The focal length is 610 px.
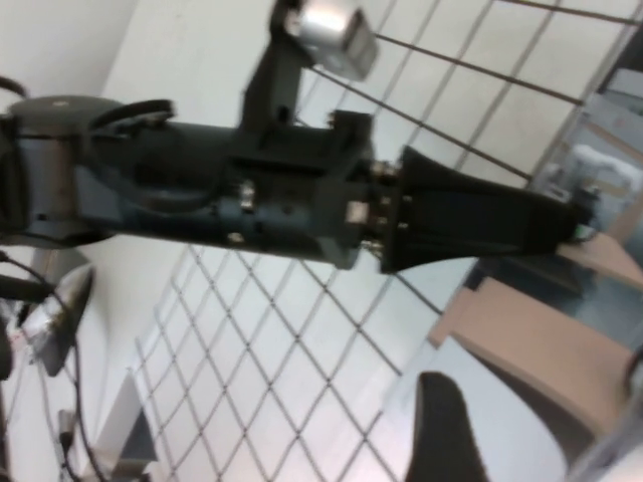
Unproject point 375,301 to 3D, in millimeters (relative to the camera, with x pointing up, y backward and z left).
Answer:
(-28, -359, -33)

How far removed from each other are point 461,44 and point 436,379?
295 millimetres

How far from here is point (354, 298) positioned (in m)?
0.375

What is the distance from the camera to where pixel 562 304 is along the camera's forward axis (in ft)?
0.836

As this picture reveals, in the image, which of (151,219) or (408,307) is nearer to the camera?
(151,219)

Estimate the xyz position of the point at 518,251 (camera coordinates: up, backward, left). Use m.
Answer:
(0.001, -0.233, -0.076)

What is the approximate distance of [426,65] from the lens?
0.382 m

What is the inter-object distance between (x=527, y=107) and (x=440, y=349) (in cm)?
12.9

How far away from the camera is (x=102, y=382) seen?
2.307 feet

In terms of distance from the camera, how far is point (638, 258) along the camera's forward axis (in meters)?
0.232

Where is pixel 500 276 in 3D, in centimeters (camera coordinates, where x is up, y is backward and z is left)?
(-1.0, -28.3, -8.4)

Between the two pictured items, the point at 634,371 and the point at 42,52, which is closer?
the point at 634,371

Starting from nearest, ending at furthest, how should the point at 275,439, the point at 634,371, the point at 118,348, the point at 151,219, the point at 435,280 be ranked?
the point at 634,371, the point at 151,219, the point at 435,280, the point at 275,439, the point at 118,348

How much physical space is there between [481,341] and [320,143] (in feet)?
0.390

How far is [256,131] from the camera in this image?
24.5 cm

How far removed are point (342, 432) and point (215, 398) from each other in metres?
0.158

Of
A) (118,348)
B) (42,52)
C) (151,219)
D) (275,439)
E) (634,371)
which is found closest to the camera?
(634,371)

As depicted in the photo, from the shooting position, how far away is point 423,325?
323 mm

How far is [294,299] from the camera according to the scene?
0.427m

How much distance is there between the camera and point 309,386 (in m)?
0.387

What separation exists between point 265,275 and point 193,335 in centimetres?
11.4

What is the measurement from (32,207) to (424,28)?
261 mm

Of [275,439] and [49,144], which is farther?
[275,439]
